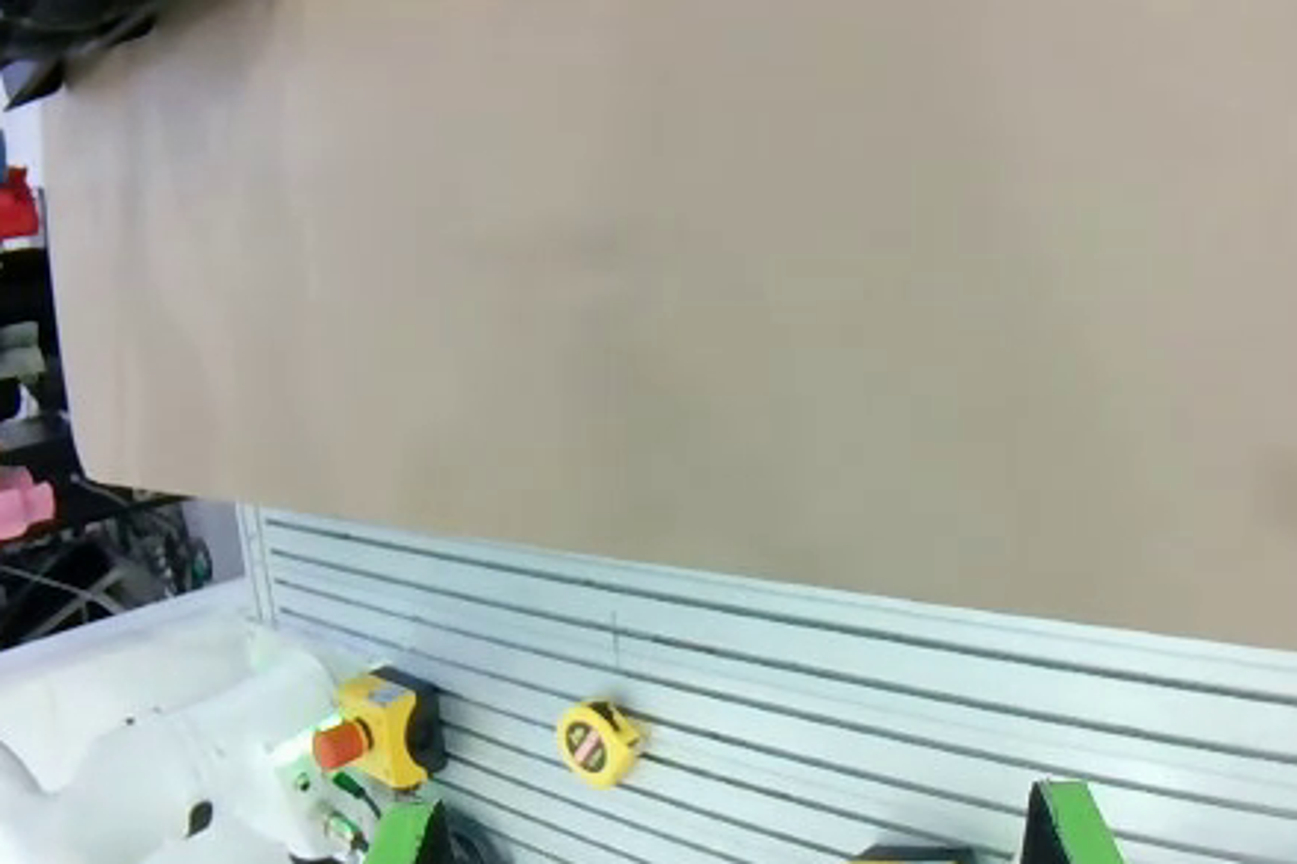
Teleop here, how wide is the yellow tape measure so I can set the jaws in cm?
5.9cm
